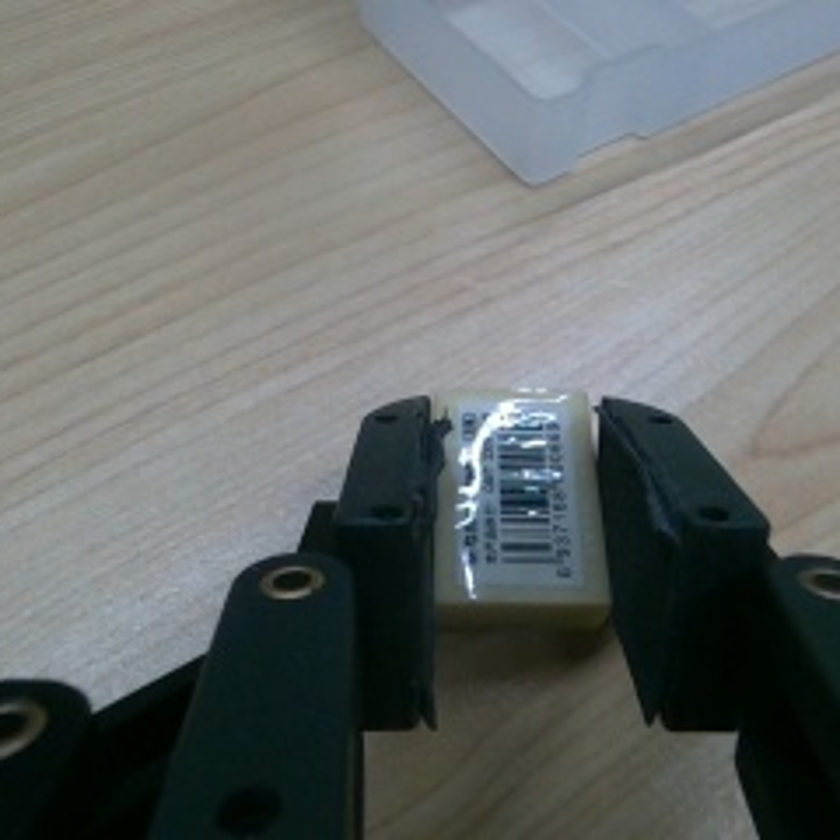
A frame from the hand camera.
**width of the white label @ (516, 456)?**
1.3 cm

